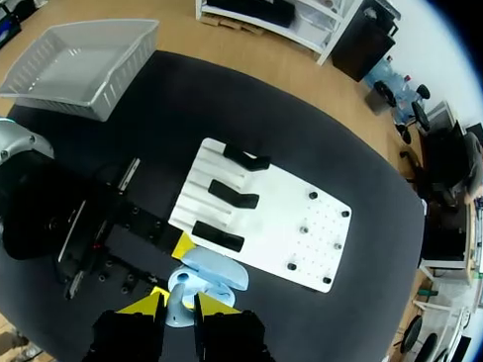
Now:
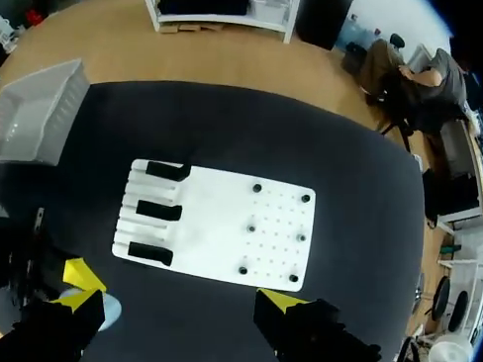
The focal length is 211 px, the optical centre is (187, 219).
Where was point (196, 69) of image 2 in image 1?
[229, 66]
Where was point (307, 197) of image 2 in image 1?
[346, 213]
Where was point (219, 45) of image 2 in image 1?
[256, 48]
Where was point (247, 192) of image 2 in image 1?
[305, 197]
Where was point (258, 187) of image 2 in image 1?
[314, 195]
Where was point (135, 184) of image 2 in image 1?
[205, 163]
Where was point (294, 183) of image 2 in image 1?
[338, 198]
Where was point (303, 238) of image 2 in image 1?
[338, 247]
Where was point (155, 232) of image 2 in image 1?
[218, 216]
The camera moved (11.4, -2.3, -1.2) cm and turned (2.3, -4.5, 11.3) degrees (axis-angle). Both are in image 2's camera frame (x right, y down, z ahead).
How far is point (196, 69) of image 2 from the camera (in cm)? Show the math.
Same point in image 1: (229, 66)
Lens distortion: too large to triangulate
Depth ≈ 118.9 cm
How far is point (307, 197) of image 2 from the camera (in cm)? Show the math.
Same point in image 1: (346, 213)
Lens distortion: too large to triangulate
Depth ≈ 28.1 cm
